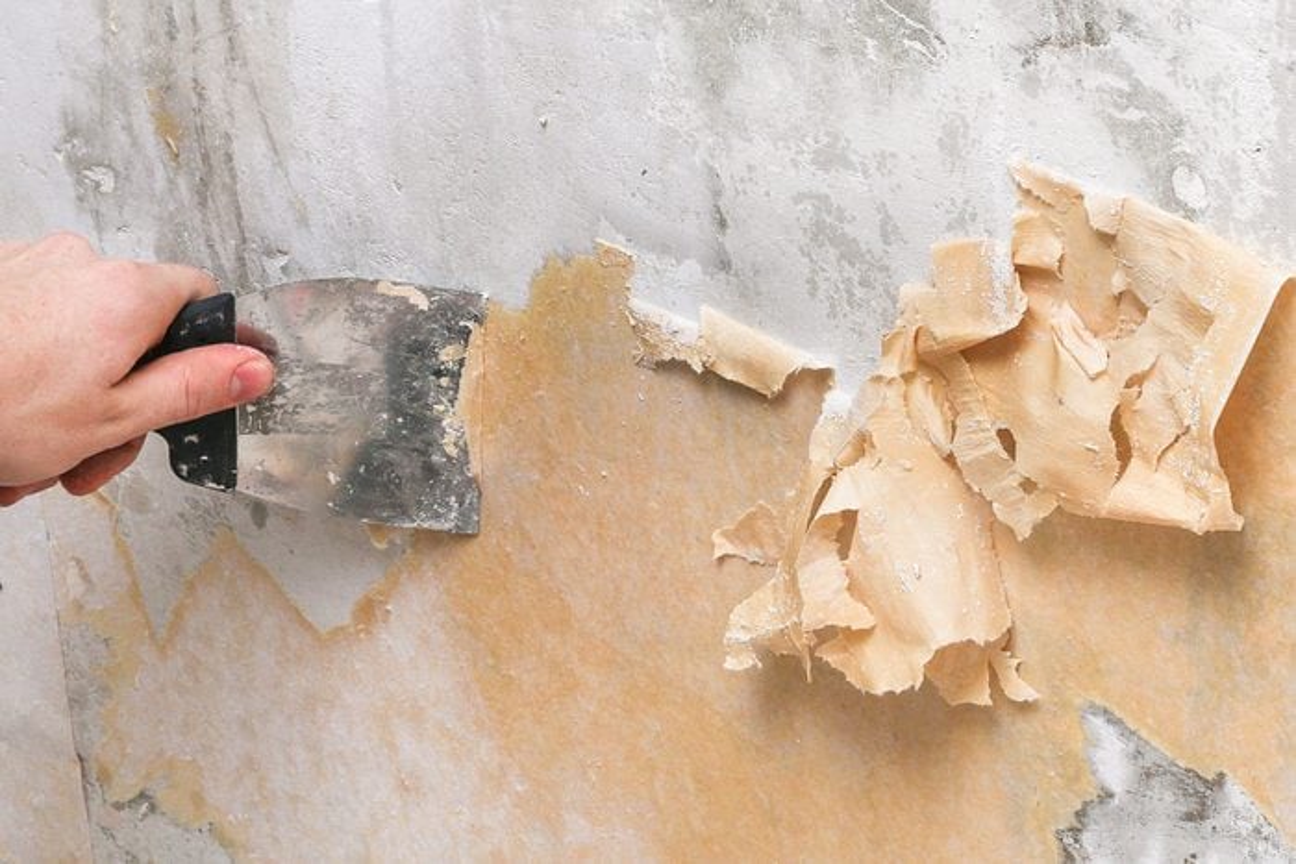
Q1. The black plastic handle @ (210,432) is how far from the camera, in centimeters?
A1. 92.5 cm, roughly.

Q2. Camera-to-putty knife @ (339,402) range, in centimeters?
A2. 93.5 cm.

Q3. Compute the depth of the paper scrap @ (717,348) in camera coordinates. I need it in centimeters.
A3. It's about 88.4 cm away.

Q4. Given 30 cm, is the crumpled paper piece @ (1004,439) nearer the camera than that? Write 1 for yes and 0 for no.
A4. 0

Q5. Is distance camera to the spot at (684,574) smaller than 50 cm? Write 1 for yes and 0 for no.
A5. 0

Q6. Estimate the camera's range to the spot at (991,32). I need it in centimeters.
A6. The spot at (991,32) sits about 79.1 cm away.

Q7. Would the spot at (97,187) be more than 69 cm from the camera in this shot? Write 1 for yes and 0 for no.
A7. 1

